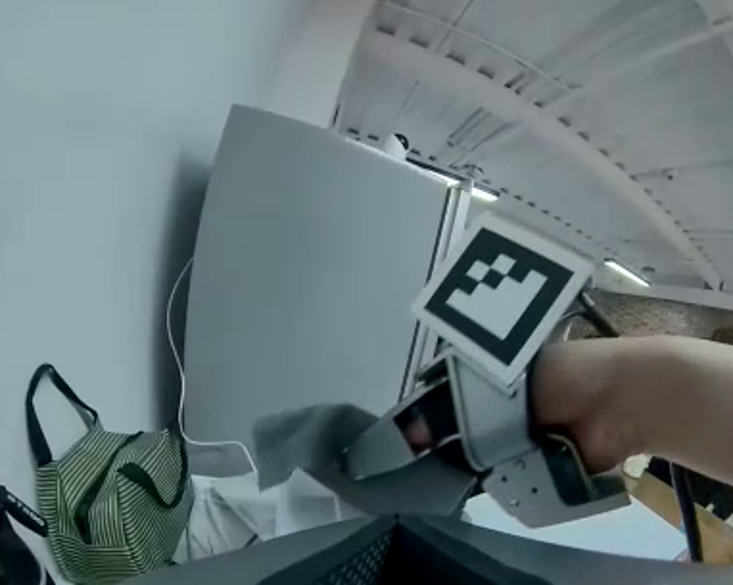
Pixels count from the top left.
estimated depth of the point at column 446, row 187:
0.72 m.
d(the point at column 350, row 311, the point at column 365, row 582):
0.61 m.
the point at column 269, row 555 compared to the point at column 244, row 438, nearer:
The point at column 269, row 555.
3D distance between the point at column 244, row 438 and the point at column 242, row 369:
0.17 m.
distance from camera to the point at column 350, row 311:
0.67 m.
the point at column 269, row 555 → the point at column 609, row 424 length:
0.15 m.
